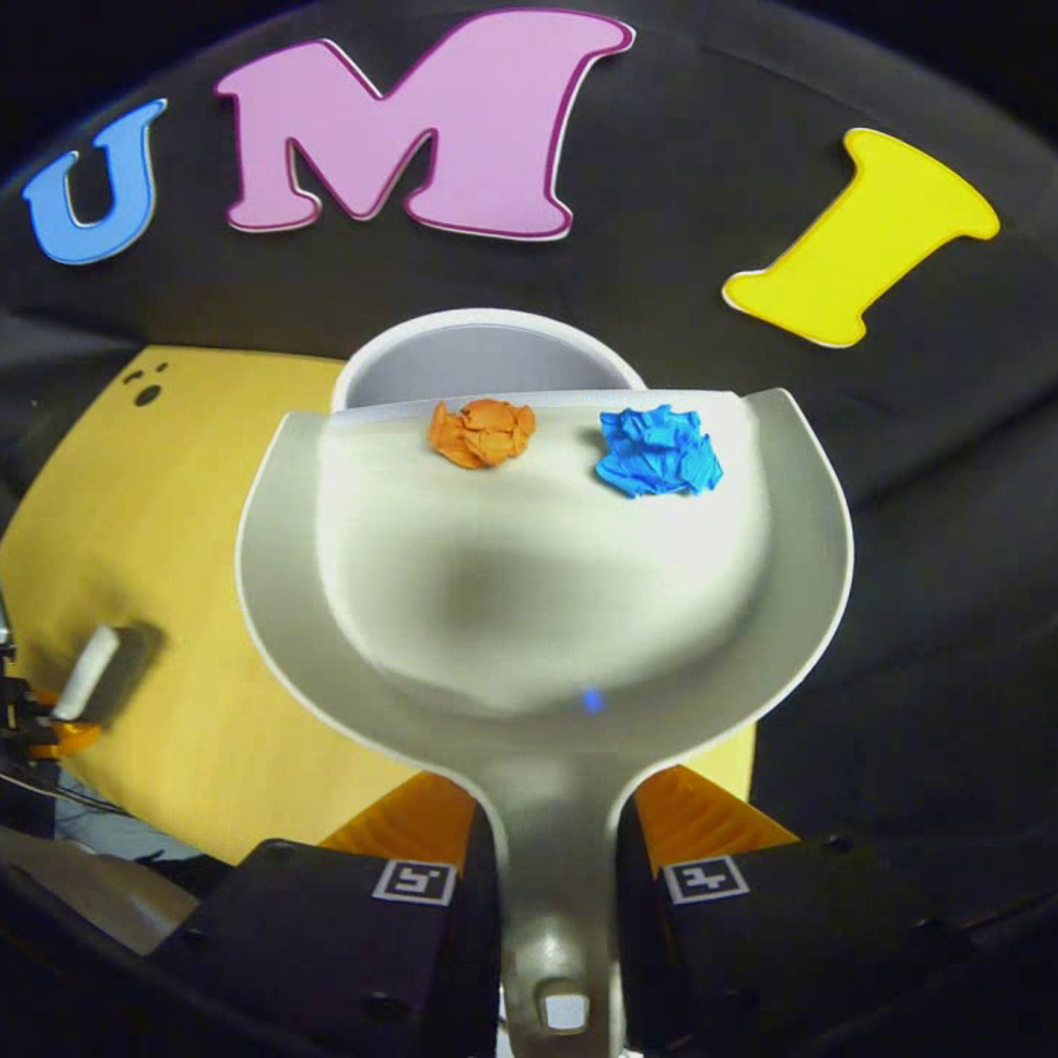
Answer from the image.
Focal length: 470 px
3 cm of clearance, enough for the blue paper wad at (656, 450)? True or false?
false
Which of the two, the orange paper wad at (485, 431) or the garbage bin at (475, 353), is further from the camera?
the garbage bin
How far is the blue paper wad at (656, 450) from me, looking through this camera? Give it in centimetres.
approximately 17.1 cm
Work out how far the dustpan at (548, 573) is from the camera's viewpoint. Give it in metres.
approximately 0.170 m
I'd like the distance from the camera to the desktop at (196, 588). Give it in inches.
approximately 15.9 in
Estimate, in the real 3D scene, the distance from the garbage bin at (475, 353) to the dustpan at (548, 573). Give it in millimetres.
approximately 300 mm
